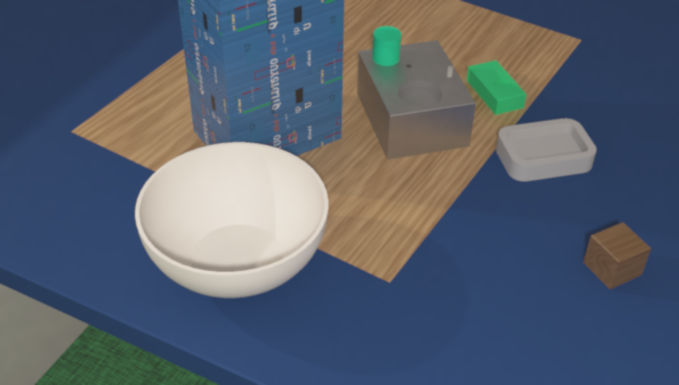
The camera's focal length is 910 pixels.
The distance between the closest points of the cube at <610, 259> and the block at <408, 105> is 18 cm.
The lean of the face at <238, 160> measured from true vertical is 12 deg.
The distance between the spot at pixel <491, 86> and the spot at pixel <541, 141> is 9 cm.
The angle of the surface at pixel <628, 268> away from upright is 0 deg.
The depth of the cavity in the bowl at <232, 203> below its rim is 6 cm.
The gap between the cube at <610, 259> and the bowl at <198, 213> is 23 cm.
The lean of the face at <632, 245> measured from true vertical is 90 deg.
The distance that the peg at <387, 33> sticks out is 3 cm.
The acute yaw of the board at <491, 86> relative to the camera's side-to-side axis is 69 deg.
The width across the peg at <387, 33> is 3 cm.
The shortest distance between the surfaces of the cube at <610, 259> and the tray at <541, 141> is 10 cm.
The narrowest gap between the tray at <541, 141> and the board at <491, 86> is 4 cm.
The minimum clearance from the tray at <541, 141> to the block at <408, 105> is 3 cm.
